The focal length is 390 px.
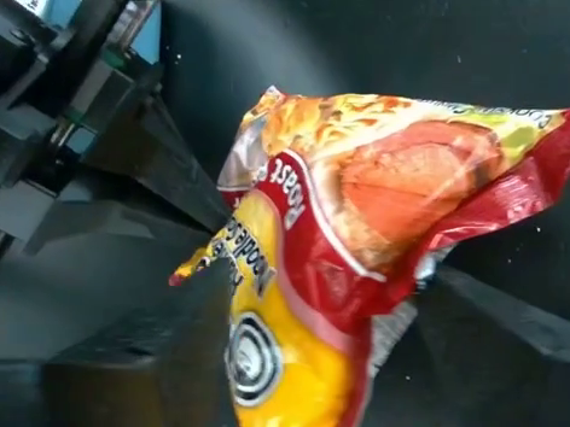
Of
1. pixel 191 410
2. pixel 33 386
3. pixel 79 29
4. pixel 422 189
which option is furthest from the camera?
pixel 79 29

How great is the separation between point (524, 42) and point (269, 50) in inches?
4.88

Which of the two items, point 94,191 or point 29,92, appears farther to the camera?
point 94,191

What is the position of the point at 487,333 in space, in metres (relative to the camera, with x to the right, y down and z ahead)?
(0.038, 0.022, 0.072)

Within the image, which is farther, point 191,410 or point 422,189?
point 422,189

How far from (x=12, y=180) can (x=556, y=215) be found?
0.557ft

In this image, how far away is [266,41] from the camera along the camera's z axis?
218 mm

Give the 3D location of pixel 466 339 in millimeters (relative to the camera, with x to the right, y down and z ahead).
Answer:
(37, 26, 79)

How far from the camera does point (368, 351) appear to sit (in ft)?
0.356

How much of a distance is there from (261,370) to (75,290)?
188 mm

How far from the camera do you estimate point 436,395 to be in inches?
5.02

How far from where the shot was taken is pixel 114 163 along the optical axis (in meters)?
0.129

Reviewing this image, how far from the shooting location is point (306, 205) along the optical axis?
11.8 centimetres

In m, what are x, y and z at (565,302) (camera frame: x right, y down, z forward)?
(0.084, 0.027, 0.115)

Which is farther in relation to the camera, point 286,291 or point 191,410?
point 286,291

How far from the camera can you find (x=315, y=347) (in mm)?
109

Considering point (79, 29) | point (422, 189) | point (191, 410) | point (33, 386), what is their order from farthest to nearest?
point (79, 29) > point (422, 189) > point (191, 410) > point (33, 386)

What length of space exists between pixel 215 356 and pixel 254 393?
0.105ft

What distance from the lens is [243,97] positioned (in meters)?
0.216

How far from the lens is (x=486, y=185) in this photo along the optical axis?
0.311 feet

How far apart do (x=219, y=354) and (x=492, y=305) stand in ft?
0.197

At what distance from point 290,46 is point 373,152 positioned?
120 millimetres

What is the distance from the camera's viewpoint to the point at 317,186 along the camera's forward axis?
11.8 centimetres
